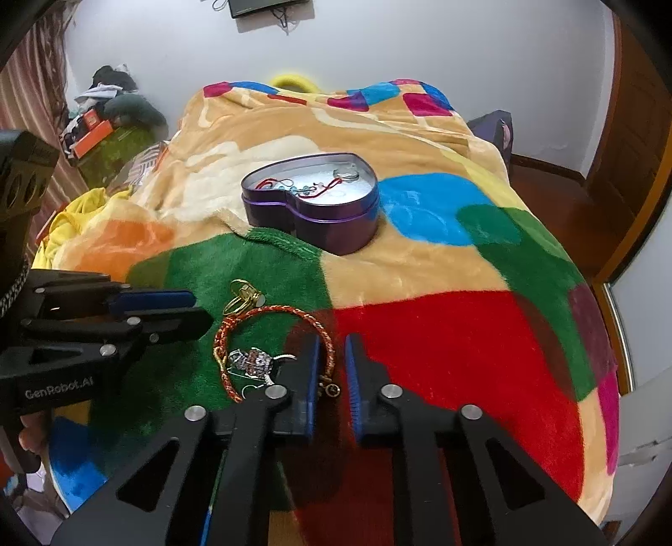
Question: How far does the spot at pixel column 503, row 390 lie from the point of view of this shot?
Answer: around 0.090 meters

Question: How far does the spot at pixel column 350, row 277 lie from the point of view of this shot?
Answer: around 0.141 meters

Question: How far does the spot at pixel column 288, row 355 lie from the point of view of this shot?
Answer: around 0.120 meters

